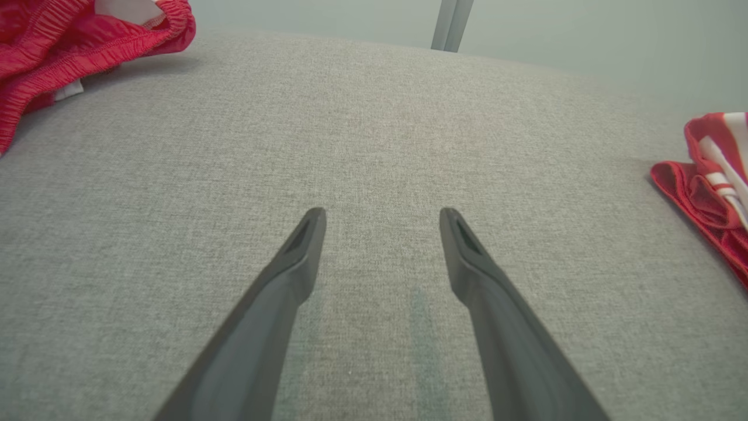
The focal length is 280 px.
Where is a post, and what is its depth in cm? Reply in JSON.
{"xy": [447, 24], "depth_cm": 62.0}
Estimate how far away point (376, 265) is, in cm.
14.0
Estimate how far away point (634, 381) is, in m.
0.123
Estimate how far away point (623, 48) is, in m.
0.657
